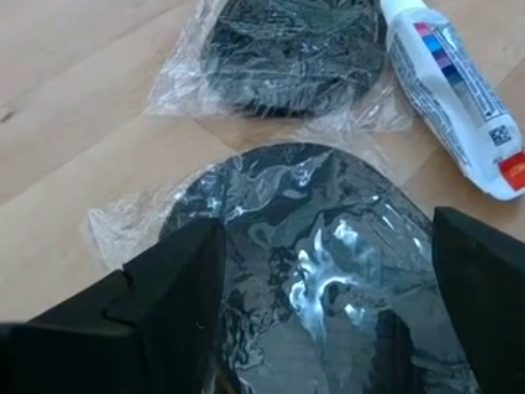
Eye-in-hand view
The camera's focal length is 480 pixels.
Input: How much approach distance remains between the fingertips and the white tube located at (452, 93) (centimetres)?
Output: 4.3cm forward.
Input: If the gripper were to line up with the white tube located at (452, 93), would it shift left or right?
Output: For the white tube located at (452, 93), it's right.
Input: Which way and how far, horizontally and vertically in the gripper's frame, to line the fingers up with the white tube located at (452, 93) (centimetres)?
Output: Go 4.1cm right and 2.1cm up.
